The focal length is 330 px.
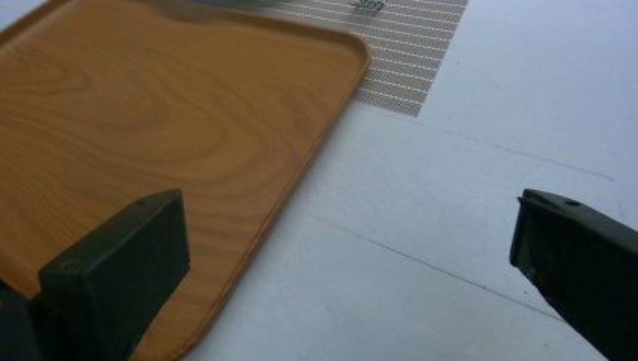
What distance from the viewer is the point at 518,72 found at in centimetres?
24.1

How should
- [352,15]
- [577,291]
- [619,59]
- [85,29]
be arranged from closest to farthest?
[577,291] → [619,59] → [352,15] → [85,29]

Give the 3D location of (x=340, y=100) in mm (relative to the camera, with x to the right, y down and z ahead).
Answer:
(16, -58, 239)

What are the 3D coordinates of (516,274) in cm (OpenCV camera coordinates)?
(10.2, 4.8, 16.6)

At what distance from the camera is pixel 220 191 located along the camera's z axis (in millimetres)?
209

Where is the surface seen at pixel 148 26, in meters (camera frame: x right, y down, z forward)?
(-0.170, -0.154, 0.324)

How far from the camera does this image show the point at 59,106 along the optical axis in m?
0.275

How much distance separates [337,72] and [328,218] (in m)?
0.122

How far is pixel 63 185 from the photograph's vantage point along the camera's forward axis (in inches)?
8.95

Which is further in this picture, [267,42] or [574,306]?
[267,42]

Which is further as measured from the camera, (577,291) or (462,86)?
(462,86)

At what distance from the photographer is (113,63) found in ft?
0.978

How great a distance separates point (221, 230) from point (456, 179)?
145 millimetres

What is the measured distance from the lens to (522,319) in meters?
0.155

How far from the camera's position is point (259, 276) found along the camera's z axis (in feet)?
0.591

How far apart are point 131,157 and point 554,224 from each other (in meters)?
0.248

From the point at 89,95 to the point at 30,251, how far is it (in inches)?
5.52

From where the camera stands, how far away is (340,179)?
207 mm

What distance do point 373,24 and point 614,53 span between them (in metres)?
0.181

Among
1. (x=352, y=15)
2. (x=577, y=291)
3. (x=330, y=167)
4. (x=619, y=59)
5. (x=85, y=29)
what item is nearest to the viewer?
(x=577, y=291)

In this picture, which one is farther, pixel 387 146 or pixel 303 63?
pixel 303 63

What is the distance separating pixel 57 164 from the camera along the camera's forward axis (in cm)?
23.9

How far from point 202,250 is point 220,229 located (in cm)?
1.6
